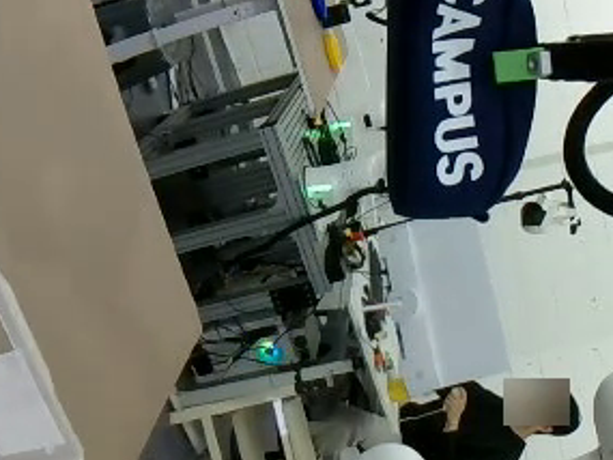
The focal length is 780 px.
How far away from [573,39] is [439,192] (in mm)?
144

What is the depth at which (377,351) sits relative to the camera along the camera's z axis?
2747mm

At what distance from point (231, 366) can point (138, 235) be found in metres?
2.139

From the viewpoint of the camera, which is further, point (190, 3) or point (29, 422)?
point (190, 3)

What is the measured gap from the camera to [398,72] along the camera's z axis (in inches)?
20.18

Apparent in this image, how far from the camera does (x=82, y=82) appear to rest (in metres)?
0.866

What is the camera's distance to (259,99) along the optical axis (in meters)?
2.949

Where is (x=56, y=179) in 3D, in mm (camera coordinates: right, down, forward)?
(-254, -54, 769)

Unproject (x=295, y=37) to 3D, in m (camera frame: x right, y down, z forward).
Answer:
(-0.042, -0.581, 2.320)

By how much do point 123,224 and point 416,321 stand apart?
194.5 cm

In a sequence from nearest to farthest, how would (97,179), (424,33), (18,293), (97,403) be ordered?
(424,33)
(18,293)
(97,403)
(97,179)

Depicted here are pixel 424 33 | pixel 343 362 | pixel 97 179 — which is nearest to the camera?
pixel 424 33

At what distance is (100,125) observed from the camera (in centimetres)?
89.3

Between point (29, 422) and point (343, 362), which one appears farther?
point (343, 362)

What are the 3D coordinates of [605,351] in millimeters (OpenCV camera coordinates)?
(1750, 702, 4316)

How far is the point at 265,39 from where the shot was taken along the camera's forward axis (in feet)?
14.507

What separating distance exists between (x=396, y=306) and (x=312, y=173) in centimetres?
57.0

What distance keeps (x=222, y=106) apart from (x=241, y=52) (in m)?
1.498

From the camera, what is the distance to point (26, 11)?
2.516ft

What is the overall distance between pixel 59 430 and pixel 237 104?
2.612 meters

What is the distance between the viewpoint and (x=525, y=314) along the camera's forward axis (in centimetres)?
442.7

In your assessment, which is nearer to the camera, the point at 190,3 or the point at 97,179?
the point at 97,179

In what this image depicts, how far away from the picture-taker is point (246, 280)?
286.0 centimetres
